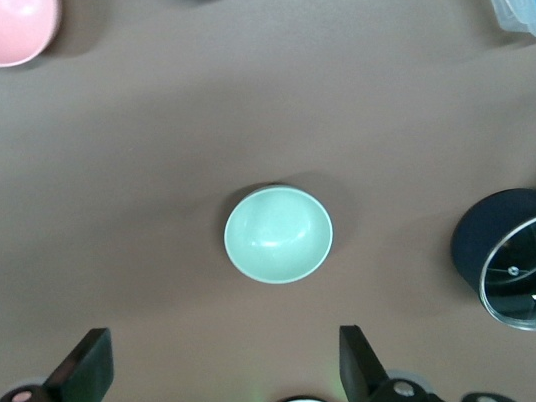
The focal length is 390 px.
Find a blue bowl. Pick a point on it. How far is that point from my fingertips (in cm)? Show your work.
Where the fingertips would meet: pixel (226, 331), depth ≈ 16.4 cm
Blue bowl: pixel (277, 238), depth ≈ 54.0 cm
Ahead = object depth - fingertip depth = 54.0 - 16.4 = 37.6 cm
Right of the fingertips ≈ 4.6 cm
Down from the fingertips ≈ 0.7 cm
Straight-line distance = √(ahead² + right² + down²) = √(37.6² + 4.6² + 0.7²) = 37.9 cm
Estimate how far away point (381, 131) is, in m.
0.487
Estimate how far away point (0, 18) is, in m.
0.423
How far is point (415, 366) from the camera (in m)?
0.633
